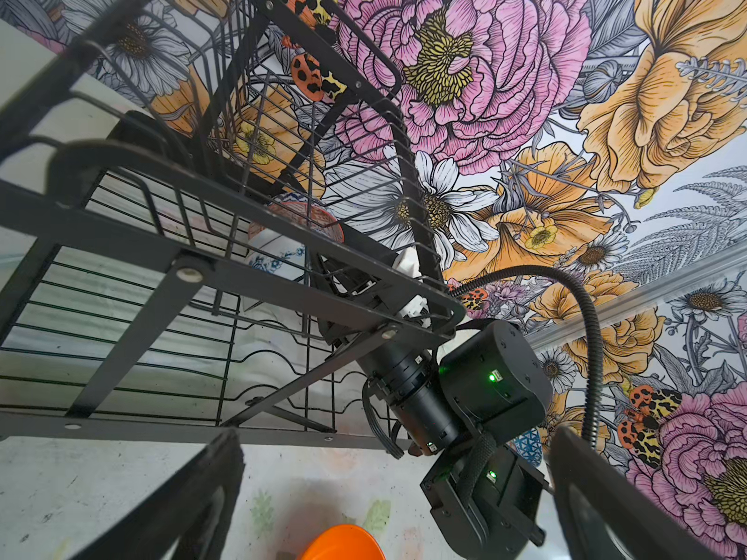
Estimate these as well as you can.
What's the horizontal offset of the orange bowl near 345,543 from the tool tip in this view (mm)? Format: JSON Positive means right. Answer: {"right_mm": -50}
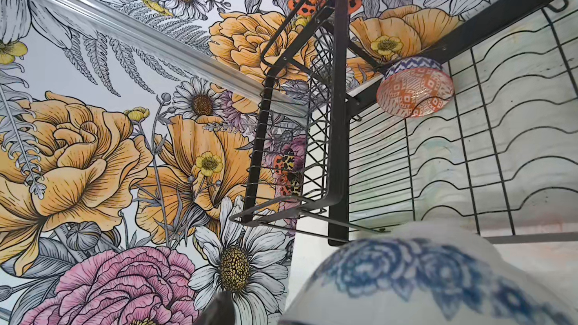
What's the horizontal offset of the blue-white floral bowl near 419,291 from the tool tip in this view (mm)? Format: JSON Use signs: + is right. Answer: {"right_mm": 30}
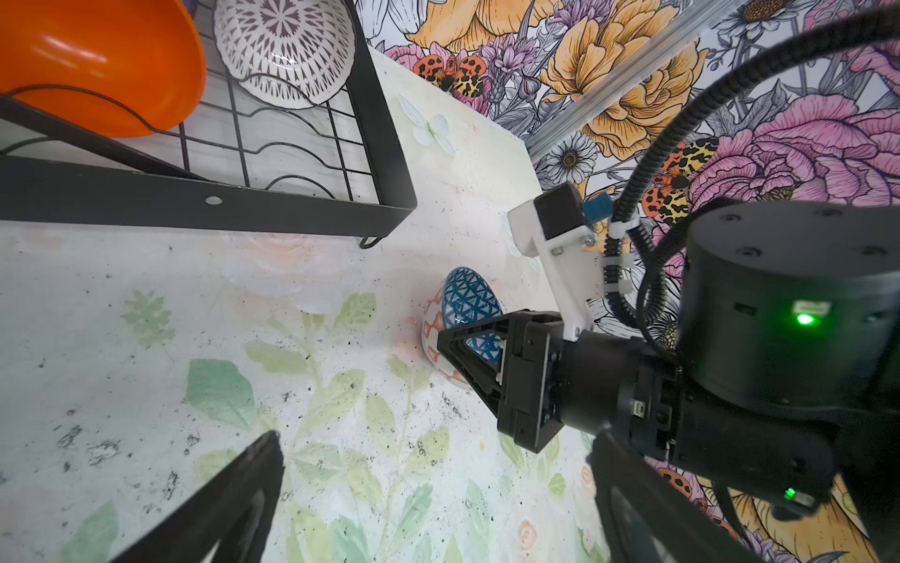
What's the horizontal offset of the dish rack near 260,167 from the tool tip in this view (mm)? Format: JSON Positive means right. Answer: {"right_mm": -148}
